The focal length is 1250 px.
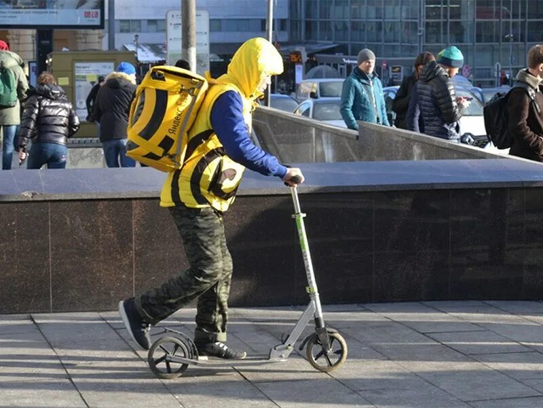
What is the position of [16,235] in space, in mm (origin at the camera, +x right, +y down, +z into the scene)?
(-1521, 188, 7461)

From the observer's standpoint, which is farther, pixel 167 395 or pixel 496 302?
pixel 496 302

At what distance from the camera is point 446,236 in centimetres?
810

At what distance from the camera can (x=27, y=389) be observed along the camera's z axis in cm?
595

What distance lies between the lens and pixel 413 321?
24.9 ft

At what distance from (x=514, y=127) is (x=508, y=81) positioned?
204 ft

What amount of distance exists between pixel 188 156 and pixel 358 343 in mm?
1600

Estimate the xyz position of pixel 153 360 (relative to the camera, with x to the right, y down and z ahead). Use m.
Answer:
(-0.58, 0.77, 6.14)

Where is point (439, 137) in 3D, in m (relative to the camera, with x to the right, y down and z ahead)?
(1.48, -0.58, 11.02)

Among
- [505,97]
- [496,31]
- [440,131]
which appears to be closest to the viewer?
[505,97]

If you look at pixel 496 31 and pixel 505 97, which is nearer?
pixel 505 97

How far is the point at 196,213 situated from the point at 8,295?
190 centimetres

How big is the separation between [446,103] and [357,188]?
121 inches

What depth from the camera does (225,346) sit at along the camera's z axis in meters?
6.38

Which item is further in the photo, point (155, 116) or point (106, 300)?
point (106, 300)

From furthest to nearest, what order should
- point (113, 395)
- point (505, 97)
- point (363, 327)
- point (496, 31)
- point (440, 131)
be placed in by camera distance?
point (496, 31)
point (440, 131)
point (505, 97)
point (363, 327)
point (113, 395)

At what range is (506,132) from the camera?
9.27 metres

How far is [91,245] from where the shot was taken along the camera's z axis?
7617mm

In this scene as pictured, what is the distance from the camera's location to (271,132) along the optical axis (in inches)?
648

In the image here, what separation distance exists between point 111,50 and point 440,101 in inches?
617

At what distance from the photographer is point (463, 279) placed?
8180 mm

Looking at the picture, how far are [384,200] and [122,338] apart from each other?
199 cm

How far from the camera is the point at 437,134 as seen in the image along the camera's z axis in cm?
1105
